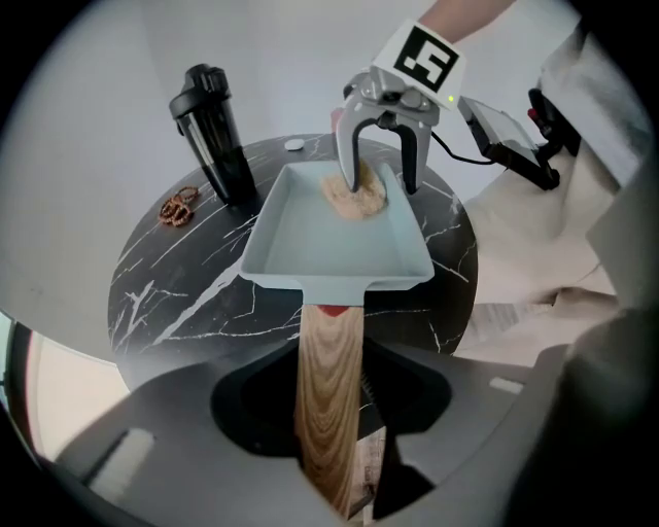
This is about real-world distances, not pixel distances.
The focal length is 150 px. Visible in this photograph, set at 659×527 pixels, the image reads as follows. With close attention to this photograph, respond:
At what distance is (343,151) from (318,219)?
88mm

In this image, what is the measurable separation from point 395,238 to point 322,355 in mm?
137

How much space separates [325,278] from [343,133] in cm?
16.3

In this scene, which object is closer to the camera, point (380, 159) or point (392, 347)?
point (392, 347)

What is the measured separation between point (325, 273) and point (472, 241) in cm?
21.1

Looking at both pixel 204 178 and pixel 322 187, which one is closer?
pixel 322 187

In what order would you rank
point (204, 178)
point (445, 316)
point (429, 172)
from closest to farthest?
1. point (445, 316)
2. point (429, 172)
3. point (204, 178)

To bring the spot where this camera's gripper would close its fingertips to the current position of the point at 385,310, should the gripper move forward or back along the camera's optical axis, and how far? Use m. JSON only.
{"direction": "forward", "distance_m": 0.023}

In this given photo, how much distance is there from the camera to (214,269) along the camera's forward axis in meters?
0.167

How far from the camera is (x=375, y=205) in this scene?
19.7 cm

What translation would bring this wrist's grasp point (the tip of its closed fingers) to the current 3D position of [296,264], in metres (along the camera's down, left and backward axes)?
(-0.052, 0.040, -0.040)

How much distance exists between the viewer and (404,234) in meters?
0.151

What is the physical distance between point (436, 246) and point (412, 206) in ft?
0.259

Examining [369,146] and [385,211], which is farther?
[369,146]

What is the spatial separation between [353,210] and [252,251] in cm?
13.2

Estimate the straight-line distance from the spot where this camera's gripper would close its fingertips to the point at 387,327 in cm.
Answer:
4.5

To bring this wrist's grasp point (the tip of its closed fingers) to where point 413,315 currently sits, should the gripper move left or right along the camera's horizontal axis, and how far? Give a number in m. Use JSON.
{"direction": "right", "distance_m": 0.069}

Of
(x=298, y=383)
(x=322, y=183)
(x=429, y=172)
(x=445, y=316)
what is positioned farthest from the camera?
(x=429, y=172)

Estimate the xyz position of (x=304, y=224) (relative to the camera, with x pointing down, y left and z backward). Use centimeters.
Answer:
(-4.4, 2.9, -17.6)

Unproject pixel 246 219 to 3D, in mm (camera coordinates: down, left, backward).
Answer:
(-64, 124, -213)

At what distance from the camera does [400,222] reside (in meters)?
0.158

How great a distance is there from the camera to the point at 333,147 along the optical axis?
14.52 inches

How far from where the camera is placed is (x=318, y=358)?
0.262 feet

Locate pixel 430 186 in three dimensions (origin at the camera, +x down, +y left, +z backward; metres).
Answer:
(-0.145, -0.194, -0.248)

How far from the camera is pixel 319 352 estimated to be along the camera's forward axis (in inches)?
3.26

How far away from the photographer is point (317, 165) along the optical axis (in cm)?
21.3

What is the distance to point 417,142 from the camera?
5.79 inches
